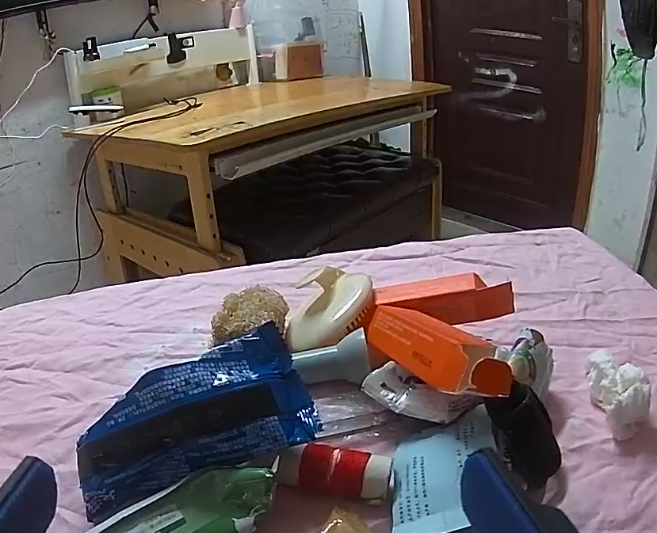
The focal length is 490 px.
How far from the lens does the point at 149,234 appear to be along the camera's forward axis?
1225 mm

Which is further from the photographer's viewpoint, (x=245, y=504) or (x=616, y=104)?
(x=616, y=104)

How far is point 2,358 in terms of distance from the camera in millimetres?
295

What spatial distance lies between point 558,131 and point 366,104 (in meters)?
1.071

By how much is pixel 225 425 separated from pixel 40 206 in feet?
4.347

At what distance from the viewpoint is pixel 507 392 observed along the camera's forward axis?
208mm

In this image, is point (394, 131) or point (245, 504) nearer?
point (245, 504)

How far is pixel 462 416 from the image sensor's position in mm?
240

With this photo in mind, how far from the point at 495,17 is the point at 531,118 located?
1.530 feet

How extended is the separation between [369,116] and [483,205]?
110.8 centimetres

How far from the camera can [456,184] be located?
232.3 cm

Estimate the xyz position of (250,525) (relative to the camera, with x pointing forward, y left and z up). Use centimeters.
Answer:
(19.0, 3.1, -11.3)

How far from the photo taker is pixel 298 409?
8.86 inches

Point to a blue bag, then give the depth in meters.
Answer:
(196, 416), 0.212 meters

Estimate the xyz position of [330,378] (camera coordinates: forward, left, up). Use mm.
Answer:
(287, -2, -67)

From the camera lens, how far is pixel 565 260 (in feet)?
1.351

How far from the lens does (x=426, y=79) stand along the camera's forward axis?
214.0 cm

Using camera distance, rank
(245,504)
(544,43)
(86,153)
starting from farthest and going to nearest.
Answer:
(544,43) → (86,153) → (245,504)
